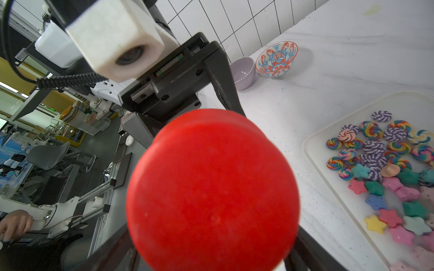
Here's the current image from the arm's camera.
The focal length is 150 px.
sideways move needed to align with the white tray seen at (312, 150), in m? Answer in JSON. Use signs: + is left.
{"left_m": -0.225}
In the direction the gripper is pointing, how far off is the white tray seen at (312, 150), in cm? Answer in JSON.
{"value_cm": 22.8}
